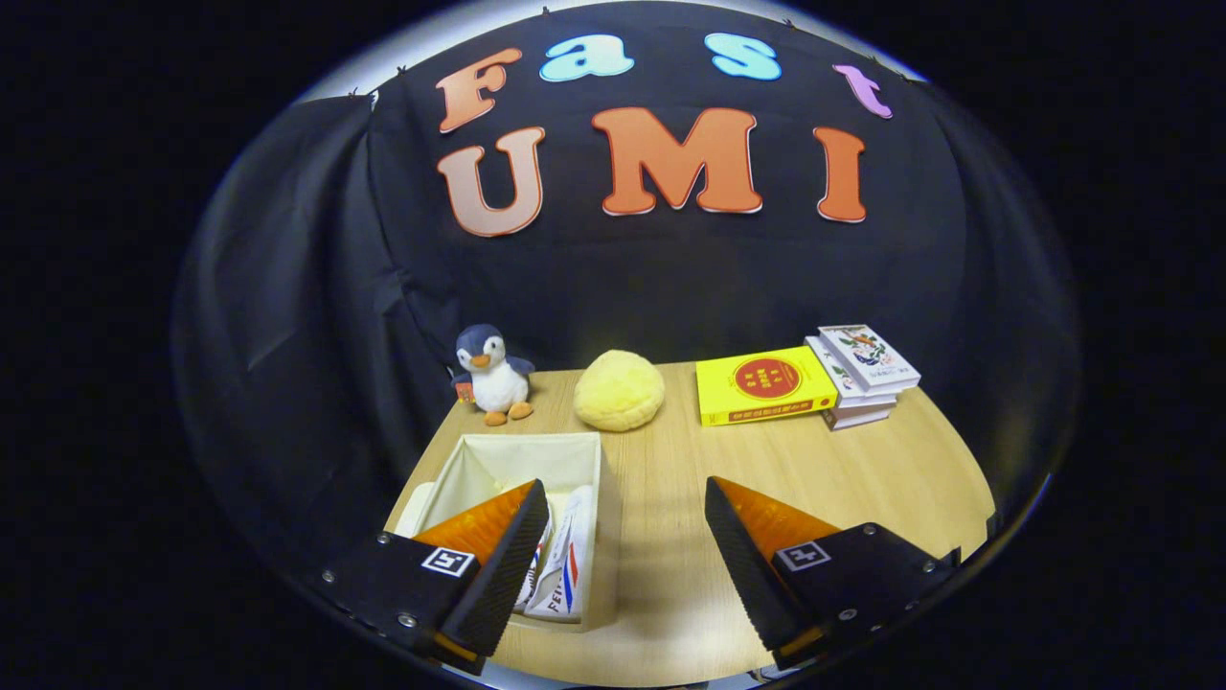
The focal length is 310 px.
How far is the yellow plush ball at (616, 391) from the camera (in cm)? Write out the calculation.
Actual span ≈ 15.0 cm
Edges: (582, 374), (656, 411)
Span in the image = √((656 - 582)² + (411 - 374)²) = 83 px
Distance = focal length × actual span / span in the image = 310 × 15.0 / 83 = 56.0 cm
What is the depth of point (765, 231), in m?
0.62
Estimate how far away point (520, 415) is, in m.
0.61
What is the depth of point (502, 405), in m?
0.60
